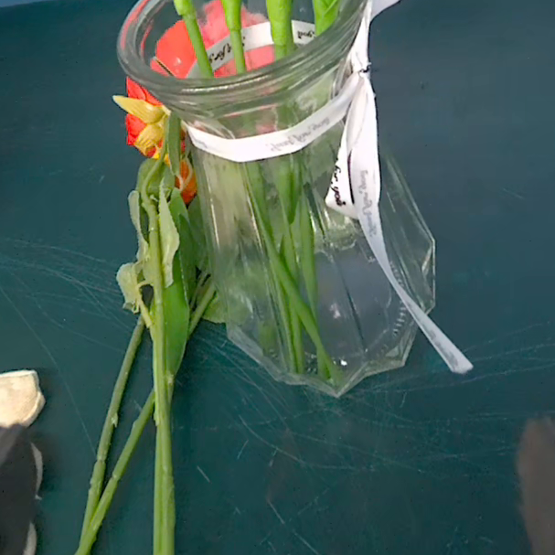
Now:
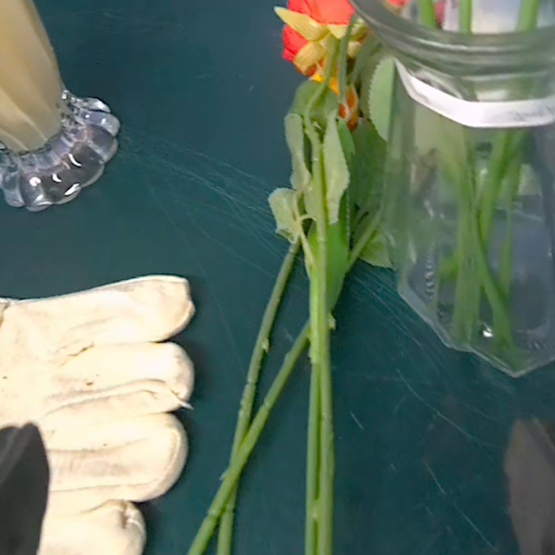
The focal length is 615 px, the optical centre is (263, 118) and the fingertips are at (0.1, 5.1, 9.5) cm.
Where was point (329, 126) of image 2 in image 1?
[163, 197]
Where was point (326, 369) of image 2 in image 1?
[167, 426]
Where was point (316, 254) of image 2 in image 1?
[154, 317]
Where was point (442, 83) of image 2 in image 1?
[211, 128]
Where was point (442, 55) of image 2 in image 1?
[200, 99]
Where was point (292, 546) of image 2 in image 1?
out of view
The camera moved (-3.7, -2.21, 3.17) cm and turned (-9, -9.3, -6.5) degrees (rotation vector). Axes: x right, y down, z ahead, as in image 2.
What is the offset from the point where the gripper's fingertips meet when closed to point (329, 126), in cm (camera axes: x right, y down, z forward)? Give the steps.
Same point in image 1: (163, 197)
Lens distortion: small
Corrected for the turn = (163, 197) rotated by (9, 9.3, 6.5) degrees = (261, 94)
Parallax in x = 261 − 329 = -68 px
Pixels from centre = 261 − 263 = -2 px
Depth = (focal length × move right − pixels from centre × move ahead) ÷ parallax = (615 × (-3.7) − (-2) × 3.17) ÷ (-68) = (-2275.5 − (-6.34)) ÷ (-68) = -2269.16 ÷ (-68) = 33.4 cm
Right of the camera = (x − centre x) × depth ÷ focal length = (329 − 263) × 33.4 ÷ 615 = 3.6 cm
Down from the camera = (y − centre y) × depth ÷ focal length = (126 − 118) × 33.4 ÷ 615 = 0.4 cm
From the fingertips = (right, down, depth) − fingertips = (3.6, 0.4, 33.4) − (0.1, 5.1, 9.5) = (3.5, -4.7, 23.9) cm
If I closed now, would that point be between the fingertips? no
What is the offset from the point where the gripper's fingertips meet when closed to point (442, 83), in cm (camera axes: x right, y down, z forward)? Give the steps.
Same point in image 1: (211, 128)
Lens distortion: small
Corrected for the turn = (211, 128) rotated by (9, 9.3, 6.5) degrees = (316, 31)
Parallax in x = 316 − 442 = -126 px
Pixels from centre = 316 − 263 = 53 px
Depth = (focal length × move right − pixels from centre × move ahead) ÷ parallax = (615 × (-3.7) − 53 × 3.17) ÷ (-126) = (-2275.5 − 168.01) ÷ (-126) = -2443.51 ÷ (-126) = 19.4 cm
Right of the camera = (x − centre x) × depth ÷ focal length = (442 − 263) × 19.4 ÷ 615 = 5.6 cm
Down from the camera = (y − centre y) × depth ÷ focal length = (83 − 118) × 19.4 ÷ 615 = -1.1 cm
From the fingertips = (right, down, depth) − fingertips = (5.6, -1.1, 19.4) − (0.1, 5.1, 9.5) = (5.5, -6.2, 9.9) cm
If I closed now, would that point be between the fingertips? no
